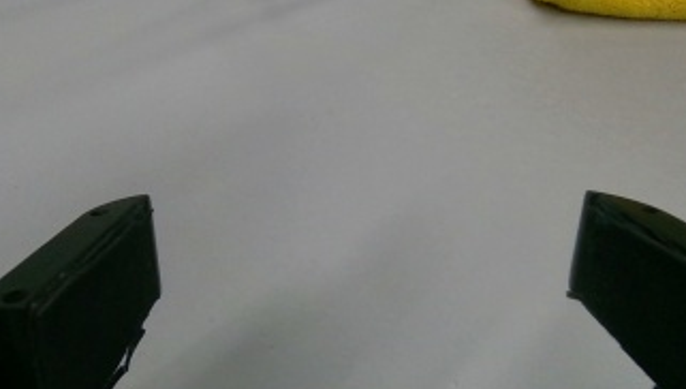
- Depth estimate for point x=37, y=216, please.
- Looks like 14.6 cm.
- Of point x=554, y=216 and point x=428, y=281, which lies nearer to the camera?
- Point x=428, y=281, it seems.
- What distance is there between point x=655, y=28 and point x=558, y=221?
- Estimated: 16.9 cm.
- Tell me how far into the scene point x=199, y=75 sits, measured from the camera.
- I'd say 19.6 cm.
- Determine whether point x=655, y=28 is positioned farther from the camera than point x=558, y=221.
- Yes
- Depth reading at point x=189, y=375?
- About 12.5 cm from the camera.
